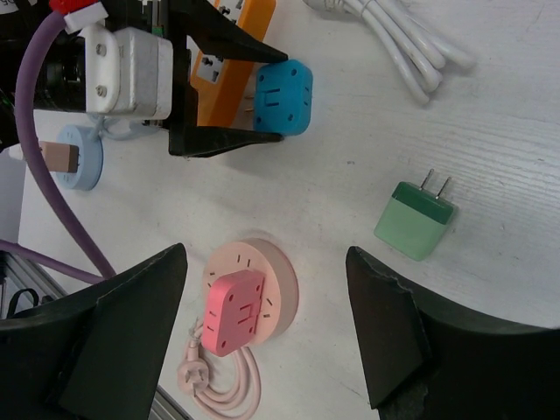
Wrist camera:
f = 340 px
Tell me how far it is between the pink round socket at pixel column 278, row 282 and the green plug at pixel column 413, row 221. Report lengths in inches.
5.0 in
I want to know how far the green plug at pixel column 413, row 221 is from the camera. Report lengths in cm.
23.7 cm
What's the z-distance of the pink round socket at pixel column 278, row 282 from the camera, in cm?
30.2 cm
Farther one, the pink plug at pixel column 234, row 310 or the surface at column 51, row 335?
the pink plug at pixel column 234, row 310
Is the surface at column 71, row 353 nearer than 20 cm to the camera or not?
yep
